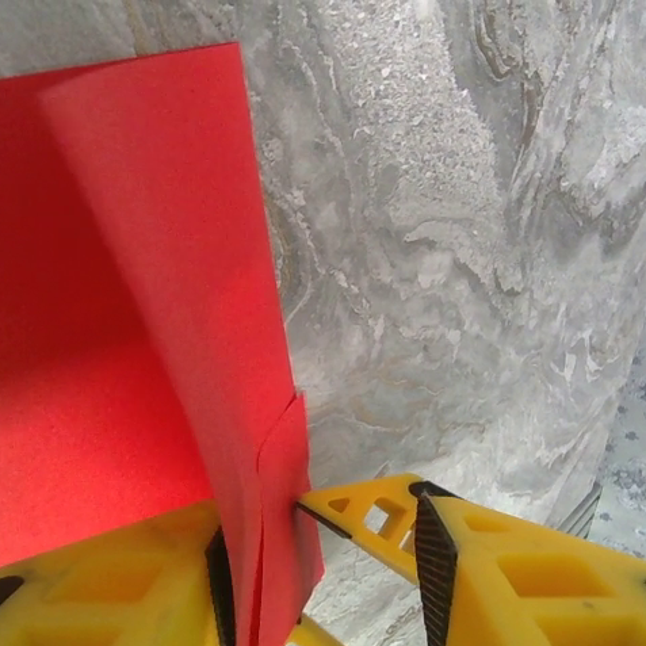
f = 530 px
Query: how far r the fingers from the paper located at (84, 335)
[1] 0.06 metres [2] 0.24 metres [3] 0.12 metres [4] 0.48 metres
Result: [1] 0.06 metres
